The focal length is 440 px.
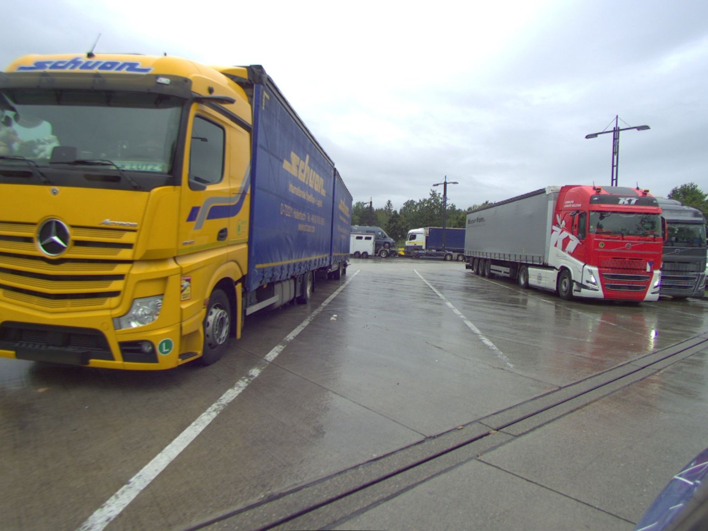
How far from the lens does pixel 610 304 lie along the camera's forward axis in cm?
1412

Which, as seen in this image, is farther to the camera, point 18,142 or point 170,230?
point 18,142

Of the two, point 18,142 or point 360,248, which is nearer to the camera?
point 18,142

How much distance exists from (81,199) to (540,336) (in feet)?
25.1

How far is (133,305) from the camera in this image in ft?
14.1

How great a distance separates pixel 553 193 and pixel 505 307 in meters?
6.55

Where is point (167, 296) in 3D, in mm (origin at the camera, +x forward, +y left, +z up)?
(4309, 1855, -300)

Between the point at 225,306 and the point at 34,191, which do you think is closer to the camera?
the point at 34,191

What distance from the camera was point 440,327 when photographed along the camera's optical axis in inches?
349

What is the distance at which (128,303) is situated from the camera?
4222 mm

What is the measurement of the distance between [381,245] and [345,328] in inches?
1721

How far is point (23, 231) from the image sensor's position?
427cm

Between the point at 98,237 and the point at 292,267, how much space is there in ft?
16.2

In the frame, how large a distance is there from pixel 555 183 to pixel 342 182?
798 cm

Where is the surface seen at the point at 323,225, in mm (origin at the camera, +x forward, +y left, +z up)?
(12475, 865, 1085)

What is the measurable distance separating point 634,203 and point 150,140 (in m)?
14.3

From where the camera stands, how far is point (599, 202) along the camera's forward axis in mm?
14083

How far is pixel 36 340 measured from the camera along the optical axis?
14.2 ft

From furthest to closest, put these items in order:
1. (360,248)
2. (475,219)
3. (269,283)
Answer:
(360,248) > (475,219) > (269,283)

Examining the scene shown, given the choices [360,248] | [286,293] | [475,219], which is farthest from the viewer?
[360,248]

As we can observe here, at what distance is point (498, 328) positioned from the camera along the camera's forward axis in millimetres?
9008

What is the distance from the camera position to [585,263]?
14.4 meters

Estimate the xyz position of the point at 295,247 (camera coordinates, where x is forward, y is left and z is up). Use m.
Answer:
(8.95, 1.20, 0.36)
